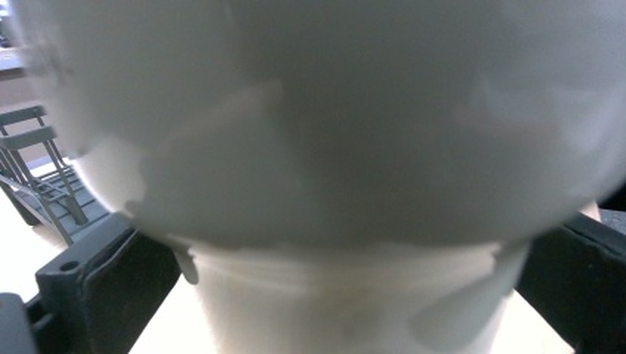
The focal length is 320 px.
Measured from the camera, point (59, 217) is 0.257m away.
From the lens, point (52, 196) is about 0.270m away.
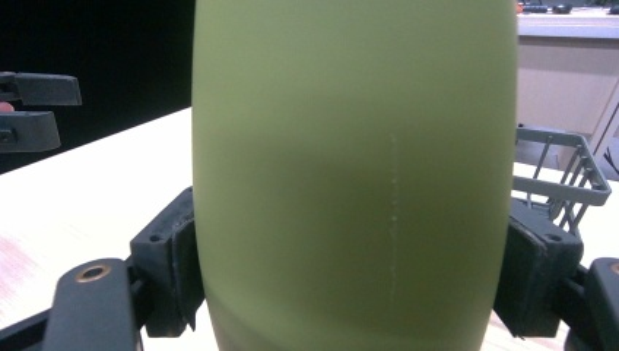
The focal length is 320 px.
Measured from the camera, point (154, 29) is 1.296m away.
From the lens, point (586, 113) is about 1.241m away.
